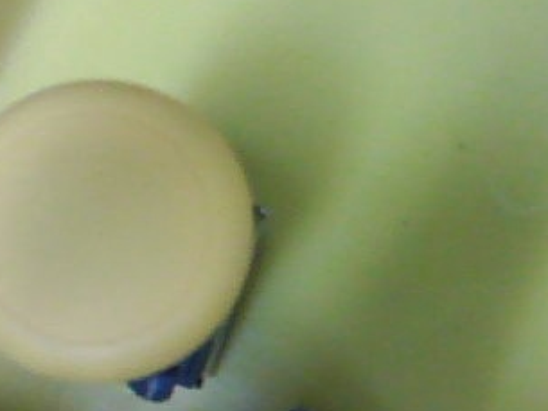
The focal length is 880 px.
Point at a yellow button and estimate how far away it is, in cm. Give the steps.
Position in the image: (99, 214)
Opposite edges: (98, 81), (98, 379)
Size in the image = 379 - 81 = 298 px
Actual size ~ 3.7 cm
Depth = focal length * actual size / size in the image = 880 * 3.7 / 298 = 10.9 cm
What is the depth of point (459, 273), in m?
0.191
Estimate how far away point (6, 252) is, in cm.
11.0
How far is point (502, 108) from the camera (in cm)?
19.3
